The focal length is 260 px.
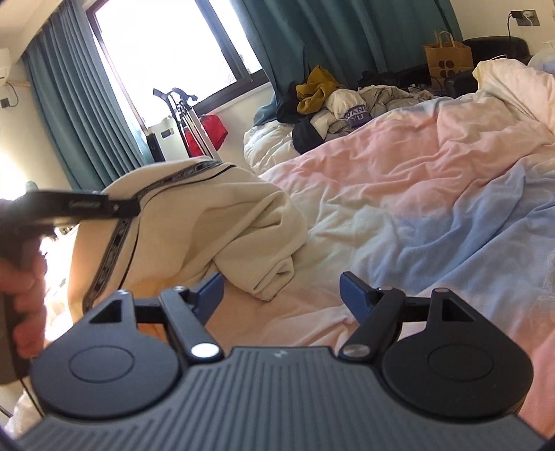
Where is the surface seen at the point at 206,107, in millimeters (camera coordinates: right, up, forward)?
(-507, 723, 1586)

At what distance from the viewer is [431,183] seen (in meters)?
0.327

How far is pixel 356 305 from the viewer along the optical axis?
0.326ft

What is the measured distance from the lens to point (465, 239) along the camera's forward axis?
23.8 centimetres

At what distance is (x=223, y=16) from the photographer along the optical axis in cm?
133.8

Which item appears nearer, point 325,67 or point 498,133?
point 498,133

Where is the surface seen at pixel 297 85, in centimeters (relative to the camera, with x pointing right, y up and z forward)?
(7.7, 64.8, 118.8)

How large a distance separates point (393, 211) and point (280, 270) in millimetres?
171

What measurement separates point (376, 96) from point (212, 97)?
1.086 meters

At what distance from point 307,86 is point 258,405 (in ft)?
4.237

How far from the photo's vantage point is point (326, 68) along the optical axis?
4.430ft

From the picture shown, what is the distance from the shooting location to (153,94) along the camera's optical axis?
46.53 inches

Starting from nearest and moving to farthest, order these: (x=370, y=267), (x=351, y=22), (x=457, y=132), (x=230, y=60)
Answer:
1. (x=370, y=267)
2. (x=457, y=132)
3. (x=351, y=22)
4. (x=230, y=60)

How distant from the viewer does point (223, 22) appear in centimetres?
136.3

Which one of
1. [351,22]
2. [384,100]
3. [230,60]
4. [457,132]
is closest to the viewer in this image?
[457,132]

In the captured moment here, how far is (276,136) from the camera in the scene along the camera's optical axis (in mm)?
1169

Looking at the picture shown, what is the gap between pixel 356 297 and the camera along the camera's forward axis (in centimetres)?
10.0

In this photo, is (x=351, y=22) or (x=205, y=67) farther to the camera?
(x=205, y=67)

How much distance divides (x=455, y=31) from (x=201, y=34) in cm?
181.6

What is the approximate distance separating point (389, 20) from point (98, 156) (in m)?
2.255

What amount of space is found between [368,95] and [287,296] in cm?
100.6

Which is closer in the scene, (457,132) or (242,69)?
(457,132)

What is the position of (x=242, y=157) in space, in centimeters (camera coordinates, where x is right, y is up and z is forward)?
(-25.5, 36.8, 162.6)
